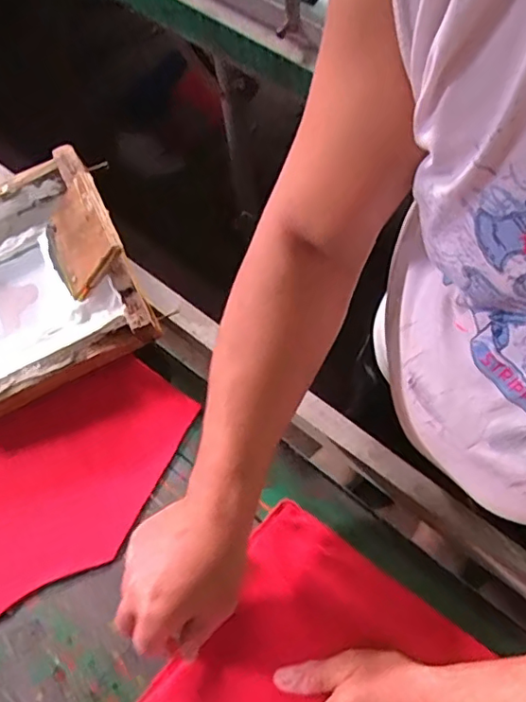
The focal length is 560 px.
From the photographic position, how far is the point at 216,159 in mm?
1899

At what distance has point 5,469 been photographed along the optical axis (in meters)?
0.582

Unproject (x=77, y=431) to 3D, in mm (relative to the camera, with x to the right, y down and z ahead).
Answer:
(-195, 85, 589)

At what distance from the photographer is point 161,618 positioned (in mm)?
431

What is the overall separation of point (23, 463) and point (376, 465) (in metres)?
0.365

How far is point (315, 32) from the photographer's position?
2.588 ft

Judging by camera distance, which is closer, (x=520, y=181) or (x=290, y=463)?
(x=520, y=181)

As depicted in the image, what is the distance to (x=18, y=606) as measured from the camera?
0.532 metres

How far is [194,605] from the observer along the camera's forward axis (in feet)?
1.461

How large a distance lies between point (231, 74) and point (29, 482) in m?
0.757

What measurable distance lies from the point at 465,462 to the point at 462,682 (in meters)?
0.162

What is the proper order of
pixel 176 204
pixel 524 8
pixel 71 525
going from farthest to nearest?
pixel 176 204, pixel 71 525, pixel 524 8

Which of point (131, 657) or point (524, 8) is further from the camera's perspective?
point (131, 657)

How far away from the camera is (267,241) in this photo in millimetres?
445

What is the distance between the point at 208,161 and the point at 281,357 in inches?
62.27

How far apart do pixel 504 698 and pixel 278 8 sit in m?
0.801

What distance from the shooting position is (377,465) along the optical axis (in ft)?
1.891

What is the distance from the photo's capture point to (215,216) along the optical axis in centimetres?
204.0

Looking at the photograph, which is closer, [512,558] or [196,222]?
[512,558]

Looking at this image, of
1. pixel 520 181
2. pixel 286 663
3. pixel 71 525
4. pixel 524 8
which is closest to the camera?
pixel 524 8

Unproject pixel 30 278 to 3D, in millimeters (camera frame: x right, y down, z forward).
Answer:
(-265, -83, 643)

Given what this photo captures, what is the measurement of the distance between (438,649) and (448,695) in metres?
0.062

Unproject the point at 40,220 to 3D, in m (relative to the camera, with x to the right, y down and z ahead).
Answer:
(-0.270, -0.158, 0.682)
